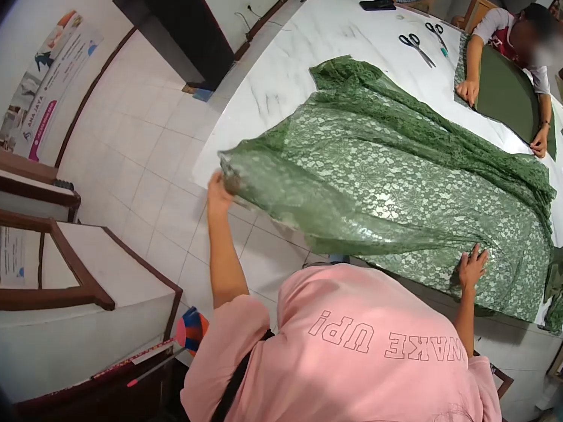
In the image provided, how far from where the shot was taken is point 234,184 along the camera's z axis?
631mm

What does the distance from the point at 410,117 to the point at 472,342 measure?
0.65 meters

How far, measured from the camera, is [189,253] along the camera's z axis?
1623mm

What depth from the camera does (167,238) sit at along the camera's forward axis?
1.66 meters

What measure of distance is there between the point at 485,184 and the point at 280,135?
0.71 metres

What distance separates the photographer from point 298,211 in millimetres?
619

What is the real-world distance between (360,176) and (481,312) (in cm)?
70.2

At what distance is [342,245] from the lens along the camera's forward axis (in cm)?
59.8

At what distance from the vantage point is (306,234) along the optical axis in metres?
0.62

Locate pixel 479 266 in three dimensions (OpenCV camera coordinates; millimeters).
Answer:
(570, 170, 474)

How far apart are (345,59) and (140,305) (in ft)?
5.01

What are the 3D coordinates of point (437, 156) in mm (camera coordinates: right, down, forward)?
(471, -169, 575)

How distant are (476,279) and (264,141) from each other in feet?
2.50

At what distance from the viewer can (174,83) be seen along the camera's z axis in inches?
69.11

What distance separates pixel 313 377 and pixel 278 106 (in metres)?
0.74

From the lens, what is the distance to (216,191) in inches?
22.94

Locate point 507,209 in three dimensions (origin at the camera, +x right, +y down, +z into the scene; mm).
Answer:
(763, -1, 502)

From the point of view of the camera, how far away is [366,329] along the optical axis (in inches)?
8.18
